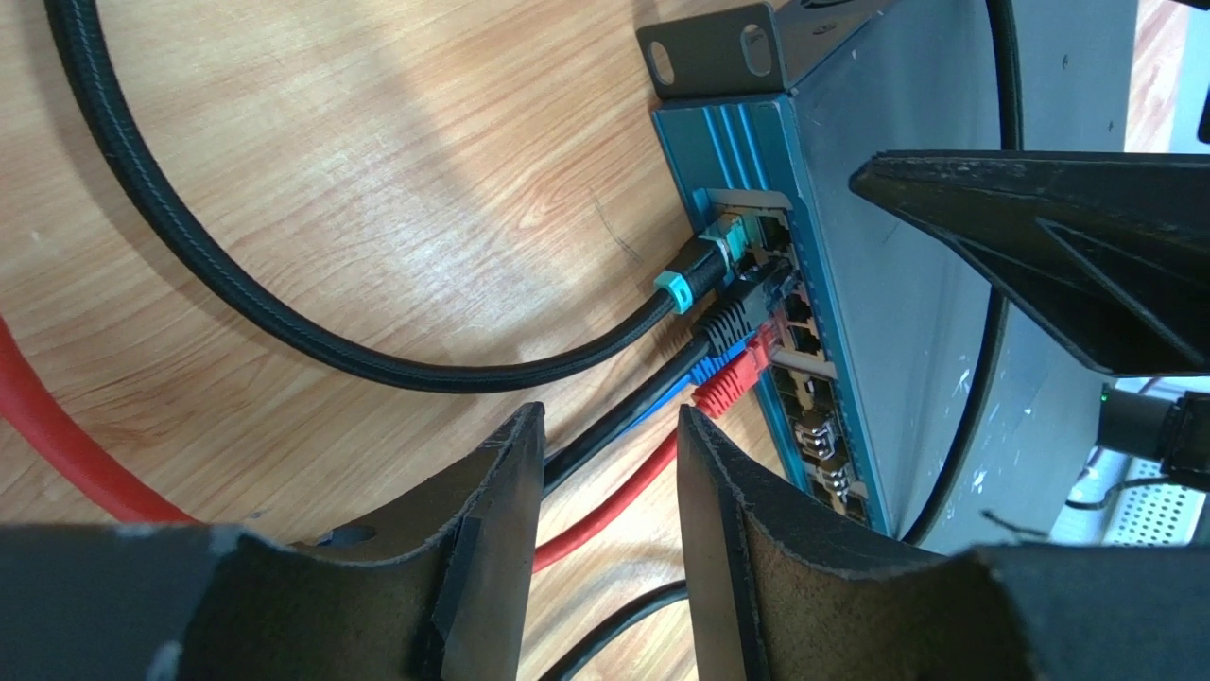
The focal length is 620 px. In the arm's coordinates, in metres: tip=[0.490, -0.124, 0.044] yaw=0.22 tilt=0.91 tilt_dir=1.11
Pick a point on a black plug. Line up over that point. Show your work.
Black plug: at (731, 321)
Where the gripper would land: (546, 397)
Gap right in the image ≈ 0.045 m
Gap up in the image ≈ 0.021 m
Image right, in the arm's axes = (cos(yaw), sin(yaw)) = (cos(0.22), sin(0.22)) = (0.976, 0.218)
Image up, in the arm's axes = (-sin(yaw), cos(yaw)) = (-0.218, 0.976)
Move = gap right × image right + gap up × image up = 0.045 × (0.976, 0.218) + 0.021 × (-0.218, 0.976) = (0.039, 0.030) m
Target = tip + move = (0.490, -0.124) + (0.039, 0.030) = (0.529, -0.094) m
Length of the move = √(0.039² + 0.030²) = 0.049 m
Lined up before moving (within 0.02 m)? 0.049 ≥ 0.02, so no
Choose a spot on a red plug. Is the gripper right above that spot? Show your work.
Red plug: at (733, 377)
Where the gripper would land: (546, 397)
Gap right in the image ≈ 0.059 m
Gap up in the image ≈ 0.000 m
Image right, in the arm's axes = (cos(yaw), sin(yaw)) = (cos(0.22), sin(0.22)) = (0.976, 0.218)
Image up, in the arm's axes = (-sin(yaw), cos(yaw)) = (-0.218, 0.976)
Move = gap right × image right + gap up × image up = 0.059 × (0.976, 0.218) + 0.000 × (-0.218, 0.976) = (0.058, 0.013) m
Target = tip + move = (0.490, -0.124) + (0.058, 0.013) = (0.548, -0.111) m
Length of the move = √(0.058² + 0.013²) = 0.059 m
Lined up (within 0.02 m)? 0.059 ≥ 0.02, so no
